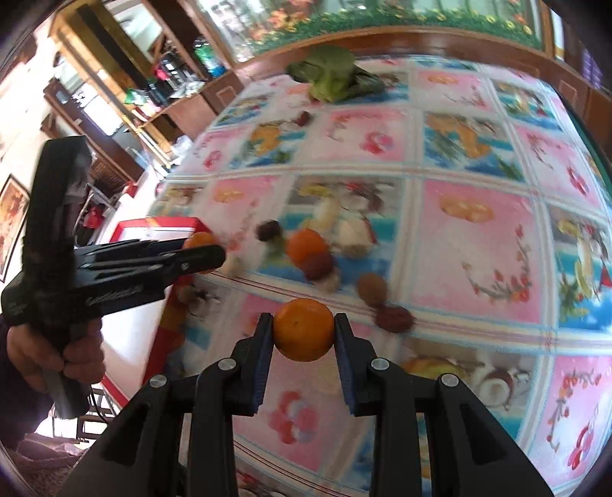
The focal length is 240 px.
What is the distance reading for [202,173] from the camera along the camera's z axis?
0.372 meters

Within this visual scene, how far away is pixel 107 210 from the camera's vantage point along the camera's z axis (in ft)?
9.194

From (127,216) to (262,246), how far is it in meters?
3.056

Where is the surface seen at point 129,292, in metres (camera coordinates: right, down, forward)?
(-0.089, 0.017, 0.097)

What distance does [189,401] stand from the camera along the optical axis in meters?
0.062

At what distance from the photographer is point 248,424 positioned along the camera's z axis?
6.30 inches

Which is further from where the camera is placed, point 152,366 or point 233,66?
point 233,66

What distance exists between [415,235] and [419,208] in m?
0.029

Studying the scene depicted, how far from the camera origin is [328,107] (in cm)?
33.1

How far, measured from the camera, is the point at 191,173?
384 millimetres

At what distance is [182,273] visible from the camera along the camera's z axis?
5.82 inches

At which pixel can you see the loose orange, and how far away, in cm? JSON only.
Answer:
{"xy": [307, 244], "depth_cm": 18.6}

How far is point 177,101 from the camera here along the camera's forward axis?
1132 millimetres

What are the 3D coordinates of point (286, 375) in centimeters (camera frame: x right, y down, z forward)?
(-1.4, 9.3, 17.2)

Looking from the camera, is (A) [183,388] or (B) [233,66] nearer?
(A) [183,388]

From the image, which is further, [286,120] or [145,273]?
[286,120]

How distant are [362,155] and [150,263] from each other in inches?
9.49

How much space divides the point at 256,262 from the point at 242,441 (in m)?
0.174
